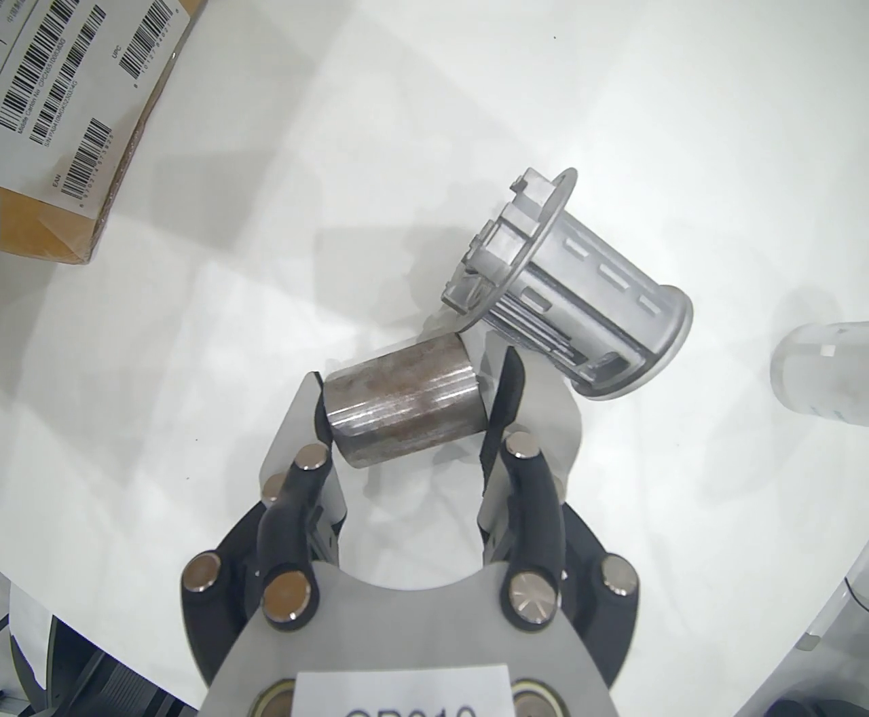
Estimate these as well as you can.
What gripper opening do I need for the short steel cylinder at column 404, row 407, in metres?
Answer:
0.047
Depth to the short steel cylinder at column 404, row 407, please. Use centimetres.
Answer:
10.4
